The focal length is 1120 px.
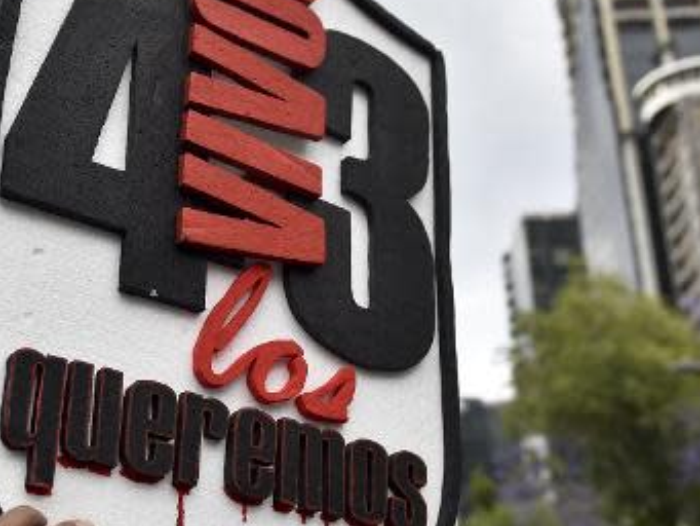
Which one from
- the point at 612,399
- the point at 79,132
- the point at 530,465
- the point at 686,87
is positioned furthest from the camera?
the point at 686,87

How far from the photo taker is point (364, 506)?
157 cm

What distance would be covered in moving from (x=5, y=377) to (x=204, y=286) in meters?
0.32

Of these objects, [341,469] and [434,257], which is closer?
[341,469]

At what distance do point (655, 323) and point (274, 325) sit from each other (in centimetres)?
2752

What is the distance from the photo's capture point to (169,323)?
55.9 inches

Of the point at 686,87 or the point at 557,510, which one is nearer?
the point at 557,510

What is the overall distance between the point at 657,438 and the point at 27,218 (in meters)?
27.3

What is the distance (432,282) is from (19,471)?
0.84 metres

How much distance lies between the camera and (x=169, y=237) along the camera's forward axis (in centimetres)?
147

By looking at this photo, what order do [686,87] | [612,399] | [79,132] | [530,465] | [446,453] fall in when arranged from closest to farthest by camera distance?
[79,132] < [446,453] < [612,399] < [530,465] < [686,87]

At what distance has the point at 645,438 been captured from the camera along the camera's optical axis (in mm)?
27225

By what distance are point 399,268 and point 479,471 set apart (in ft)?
184

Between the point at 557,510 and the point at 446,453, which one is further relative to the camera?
the point at 557,510

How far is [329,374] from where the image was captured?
161 cm

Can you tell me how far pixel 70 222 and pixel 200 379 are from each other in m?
0.26

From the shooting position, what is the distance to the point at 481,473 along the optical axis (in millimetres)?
57966

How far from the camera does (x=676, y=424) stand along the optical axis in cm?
2681

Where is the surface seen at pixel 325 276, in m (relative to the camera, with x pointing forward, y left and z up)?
(1.66, 0.04, -0.02)

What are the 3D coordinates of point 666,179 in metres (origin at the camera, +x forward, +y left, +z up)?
(80.38, -21.97, 5.73)

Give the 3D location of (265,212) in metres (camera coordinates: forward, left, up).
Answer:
(1.59, 0.12, 0.07)

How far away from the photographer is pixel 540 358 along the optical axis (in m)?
28.5

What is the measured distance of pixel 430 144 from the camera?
2.04 meters
